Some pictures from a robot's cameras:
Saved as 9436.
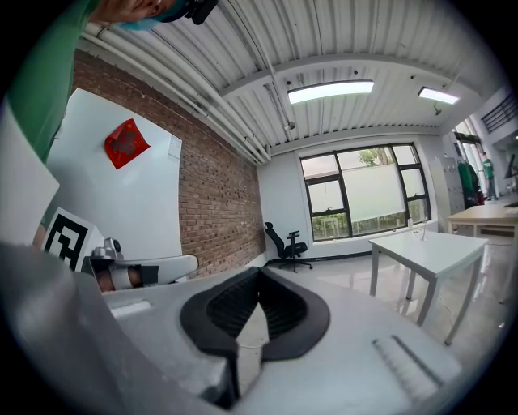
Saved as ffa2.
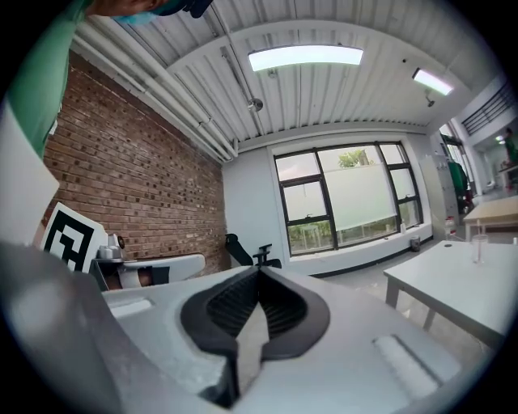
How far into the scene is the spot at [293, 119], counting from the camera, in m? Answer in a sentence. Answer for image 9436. That's 2.00m.
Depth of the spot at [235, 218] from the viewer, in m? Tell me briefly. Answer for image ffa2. Roughly 2.35m.
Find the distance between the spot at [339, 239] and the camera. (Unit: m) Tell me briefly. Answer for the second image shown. Maybe 2.14m.
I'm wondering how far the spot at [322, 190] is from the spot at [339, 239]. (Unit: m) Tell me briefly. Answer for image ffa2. Roughly 1.04m in a straight line.
